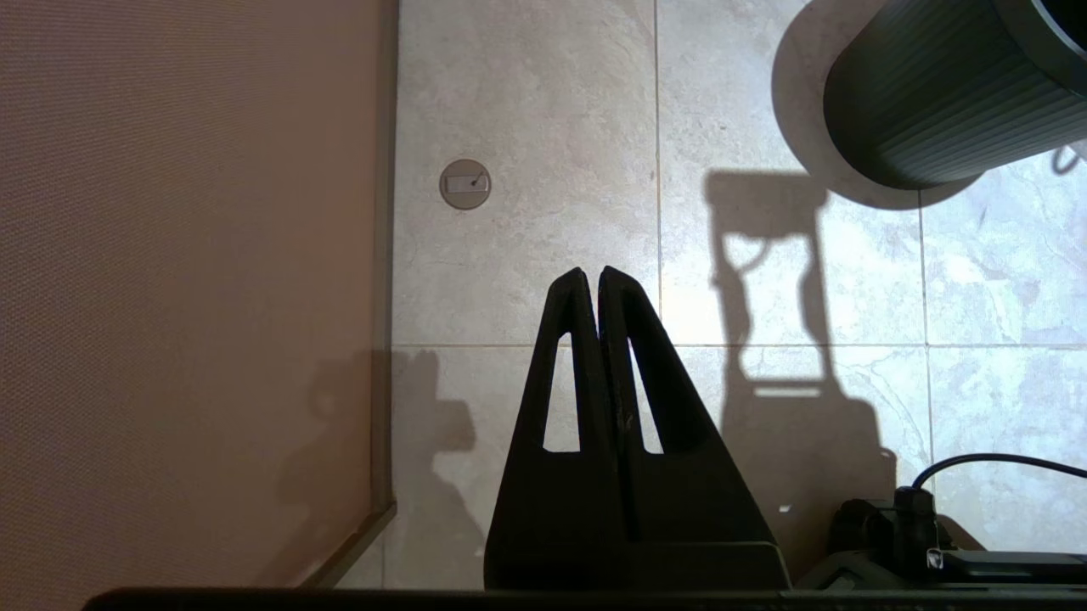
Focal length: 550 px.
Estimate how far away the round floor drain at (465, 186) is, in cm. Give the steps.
Physical size ≈ 5.8 cm
Endpoints: (465, 159), (465, 209)
Size in the image = 209 − 159 = 50 px
Depth = focal length × physical size / size in the image = 550 × 5.8 / 50 = 63.8 cm
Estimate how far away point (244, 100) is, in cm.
34.8
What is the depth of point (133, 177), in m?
0.263
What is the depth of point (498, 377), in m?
0.618
